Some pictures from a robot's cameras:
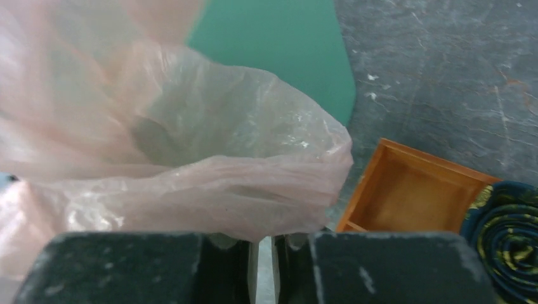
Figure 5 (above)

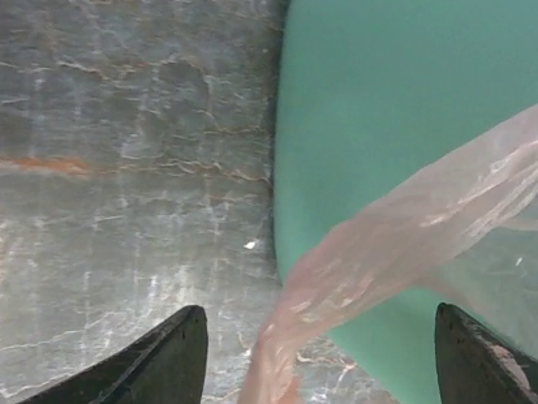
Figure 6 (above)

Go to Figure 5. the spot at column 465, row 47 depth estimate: 30 cm.
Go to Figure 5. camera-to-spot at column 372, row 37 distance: 35 cm.
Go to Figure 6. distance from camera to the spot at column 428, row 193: 14 cm.
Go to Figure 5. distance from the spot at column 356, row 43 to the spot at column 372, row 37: 2 cm.
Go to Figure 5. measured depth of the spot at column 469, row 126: 27 cm.
